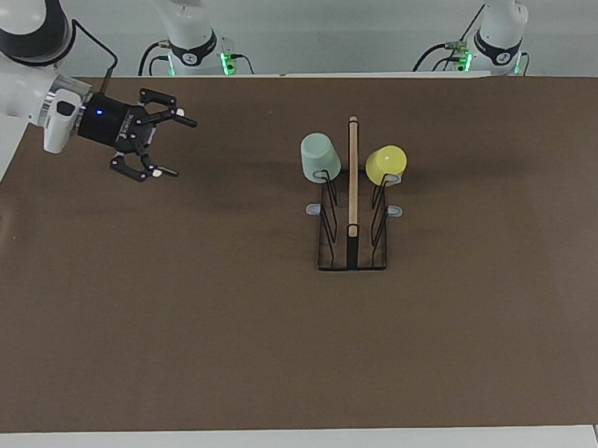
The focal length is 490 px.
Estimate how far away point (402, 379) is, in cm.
83.2
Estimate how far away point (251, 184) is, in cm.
105.4
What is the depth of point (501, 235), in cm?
99.5
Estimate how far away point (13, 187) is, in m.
1.034
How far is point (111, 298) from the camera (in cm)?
90.2
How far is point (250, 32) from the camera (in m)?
1.873
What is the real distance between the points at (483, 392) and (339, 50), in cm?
146.0
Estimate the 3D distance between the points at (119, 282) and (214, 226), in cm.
19.9
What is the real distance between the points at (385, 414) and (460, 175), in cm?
51.3
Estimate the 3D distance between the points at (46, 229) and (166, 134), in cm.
31.2
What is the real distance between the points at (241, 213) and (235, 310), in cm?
20.5
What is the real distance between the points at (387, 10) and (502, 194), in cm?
103.9
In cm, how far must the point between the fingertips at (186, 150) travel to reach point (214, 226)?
21.2
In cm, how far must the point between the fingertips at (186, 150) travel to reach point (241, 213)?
21.9
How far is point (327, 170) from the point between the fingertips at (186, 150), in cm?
25.7
